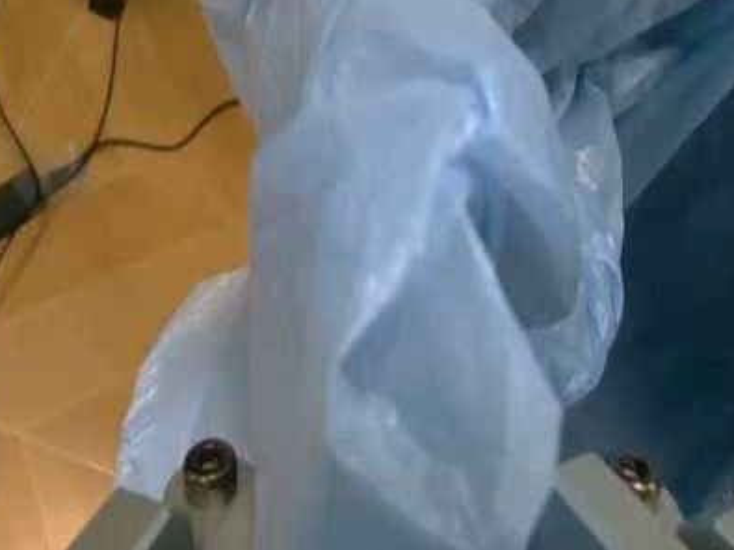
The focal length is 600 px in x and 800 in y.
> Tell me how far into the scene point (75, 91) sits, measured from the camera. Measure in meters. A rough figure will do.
1.09 m
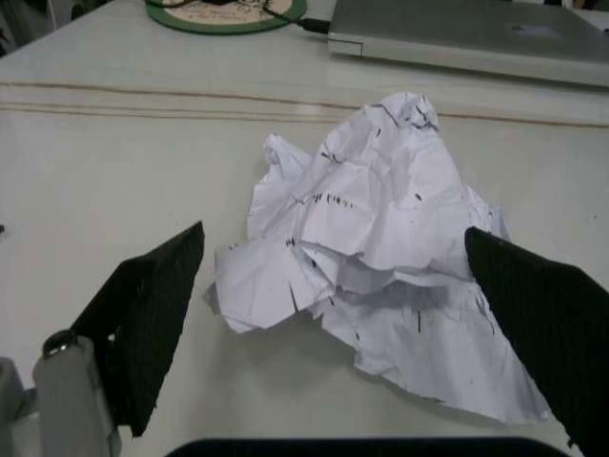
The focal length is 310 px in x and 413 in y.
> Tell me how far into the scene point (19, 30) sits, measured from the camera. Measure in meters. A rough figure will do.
1.84 m
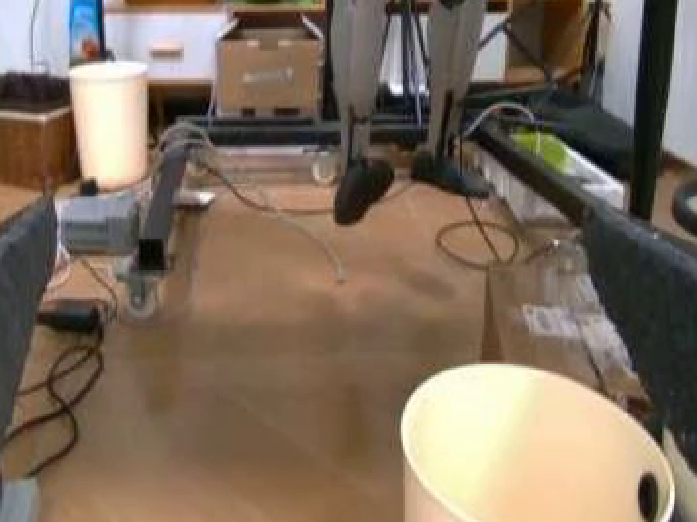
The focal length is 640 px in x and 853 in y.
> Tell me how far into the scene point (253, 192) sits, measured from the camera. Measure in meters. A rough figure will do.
1.95 m
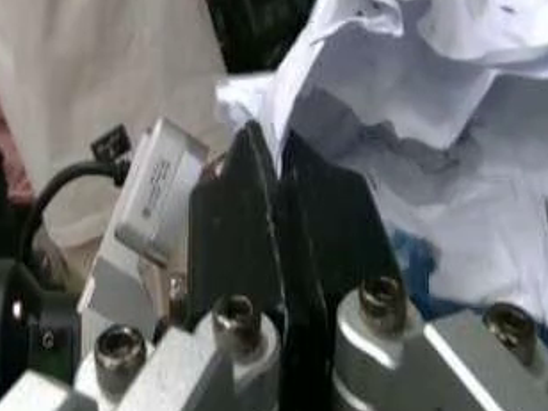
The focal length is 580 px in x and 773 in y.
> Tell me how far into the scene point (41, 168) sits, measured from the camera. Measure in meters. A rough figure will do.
0.68 m
